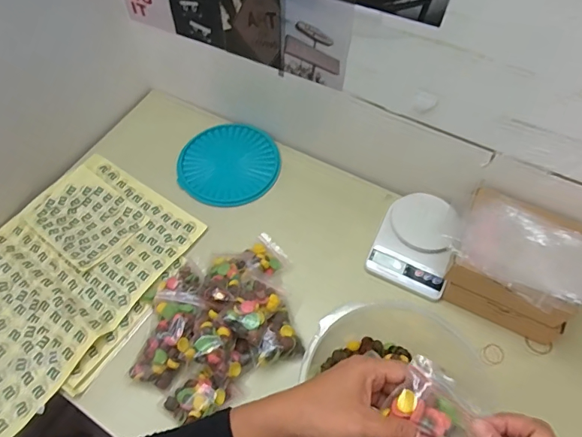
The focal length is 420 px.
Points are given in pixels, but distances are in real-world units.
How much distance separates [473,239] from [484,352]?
18.1cm

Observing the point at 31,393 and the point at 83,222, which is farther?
the point at 83,222

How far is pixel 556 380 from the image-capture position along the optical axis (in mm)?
663

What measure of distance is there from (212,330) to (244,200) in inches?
10.85

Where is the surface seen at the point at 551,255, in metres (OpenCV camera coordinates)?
(0.357, 0.049, 0.621)

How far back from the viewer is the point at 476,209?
2.230 ft

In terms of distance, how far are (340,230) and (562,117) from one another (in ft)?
1.22

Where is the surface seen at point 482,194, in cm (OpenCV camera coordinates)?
(30.4, -4.1, 70.6)

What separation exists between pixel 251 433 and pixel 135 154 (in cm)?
78.4

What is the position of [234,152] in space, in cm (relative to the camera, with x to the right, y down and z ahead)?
(-12.2, -14.0, 87.3)

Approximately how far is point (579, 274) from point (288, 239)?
425 millimetres

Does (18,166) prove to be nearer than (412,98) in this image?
No

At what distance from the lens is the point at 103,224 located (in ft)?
2.52

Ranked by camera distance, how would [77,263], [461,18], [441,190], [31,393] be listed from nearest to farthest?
[461,18]
[31,393]
[77,263]
[441,190]

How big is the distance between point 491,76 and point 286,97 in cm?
40.5

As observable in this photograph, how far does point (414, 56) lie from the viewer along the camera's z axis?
0.60 m

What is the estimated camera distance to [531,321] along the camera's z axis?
65.7cm

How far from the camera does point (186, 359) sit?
2.024 ft

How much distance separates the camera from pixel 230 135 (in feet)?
2.93

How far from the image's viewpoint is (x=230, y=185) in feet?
2.72

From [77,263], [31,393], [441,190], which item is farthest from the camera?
[441,190]

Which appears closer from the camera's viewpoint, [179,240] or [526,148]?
[526,148]

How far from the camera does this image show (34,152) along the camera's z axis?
0.80 meters
